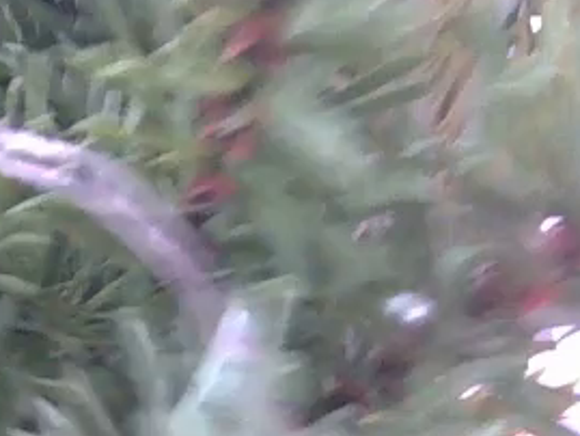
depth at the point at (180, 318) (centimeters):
8.3
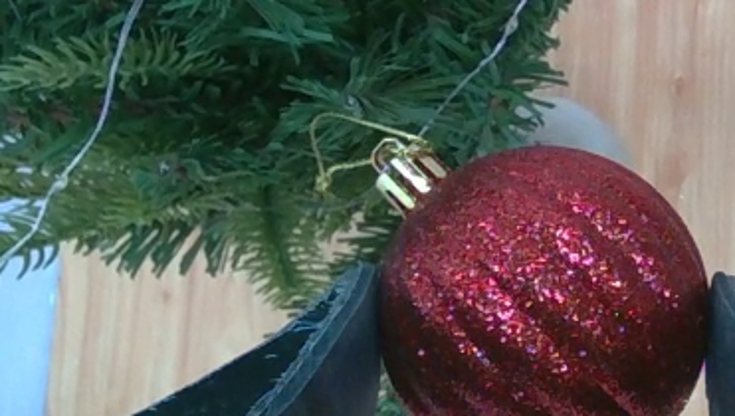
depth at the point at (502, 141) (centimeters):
21.2
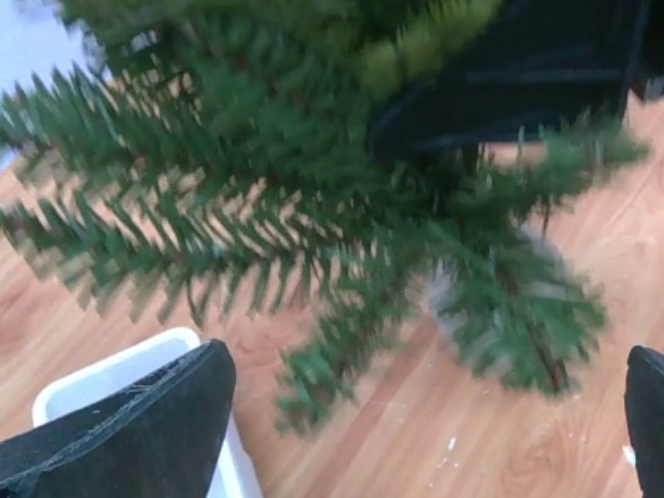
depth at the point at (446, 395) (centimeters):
41.0
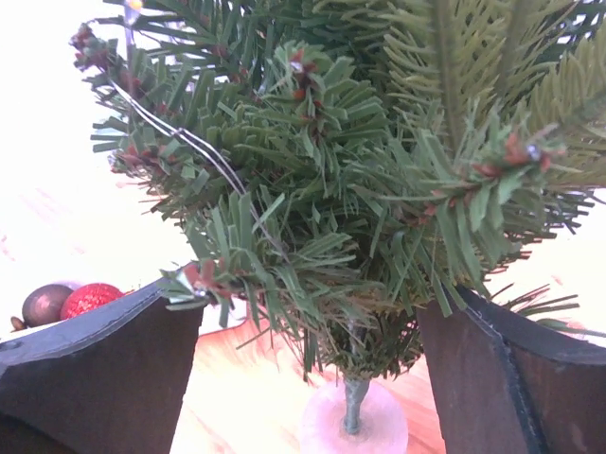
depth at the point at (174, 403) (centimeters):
12.0
